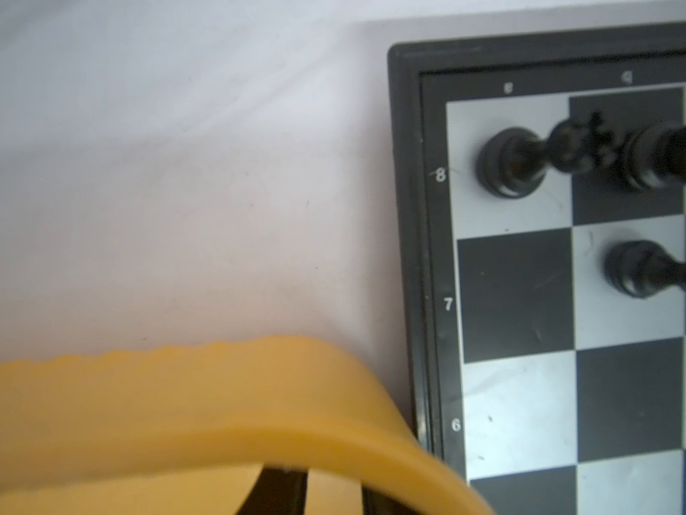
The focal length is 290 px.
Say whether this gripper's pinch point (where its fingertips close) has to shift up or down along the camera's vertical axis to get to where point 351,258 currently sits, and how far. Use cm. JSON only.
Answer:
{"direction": "up", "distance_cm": 4.9}

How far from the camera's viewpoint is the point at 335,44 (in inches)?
3.78

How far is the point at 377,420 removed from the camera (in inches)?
2.89

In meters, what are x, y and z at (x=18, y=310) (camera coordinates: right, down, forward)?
(-0.111, 0.017, 0.096)

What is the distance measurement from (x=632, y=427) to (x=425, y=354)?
7.2 centimetres

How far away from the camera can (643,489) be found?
9.8 cm

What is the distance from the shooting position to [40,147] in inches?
3.61

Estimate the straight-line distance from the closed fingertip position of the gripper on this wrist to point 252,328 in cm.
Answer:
3.9

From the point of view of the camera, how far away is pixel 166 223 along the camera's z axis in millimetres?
97

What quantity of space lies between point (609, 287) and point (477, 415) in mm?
54

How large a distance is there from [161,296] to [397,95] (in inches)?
3.84

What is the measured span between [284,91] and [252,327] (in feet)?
0.253

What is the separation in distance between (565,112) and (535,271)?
1.72 inches

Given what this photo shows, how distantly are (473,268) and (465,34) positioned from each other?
7.6 centimetres

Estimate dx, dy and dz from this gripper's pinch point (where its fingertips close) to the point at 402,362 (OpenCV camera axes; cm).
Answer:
(2.5, -1.2, 1.4)

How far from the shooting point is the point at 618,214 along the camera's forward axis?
0.088 m

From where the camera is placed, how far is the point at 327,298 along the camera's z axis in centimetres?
10.4

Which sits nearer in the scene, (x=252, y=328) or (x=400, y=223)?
(x=400, y=223)

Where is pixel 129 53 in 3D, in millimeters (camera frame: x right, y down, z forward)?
(-70, -62, 91)

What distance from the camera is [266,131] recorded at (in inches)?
3.82

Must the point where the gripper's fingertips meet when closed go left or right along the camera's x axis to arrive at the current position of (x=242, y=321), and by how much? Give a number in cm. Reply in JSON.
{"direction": "left", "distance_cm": 3.3}

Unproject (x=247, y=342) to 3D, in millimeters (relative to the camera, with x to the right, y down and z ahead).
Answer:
(-33, 27, 100)

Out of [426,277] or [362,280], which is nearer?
[426,277]

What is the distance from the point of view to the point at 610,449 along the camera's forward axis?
0.315 feet
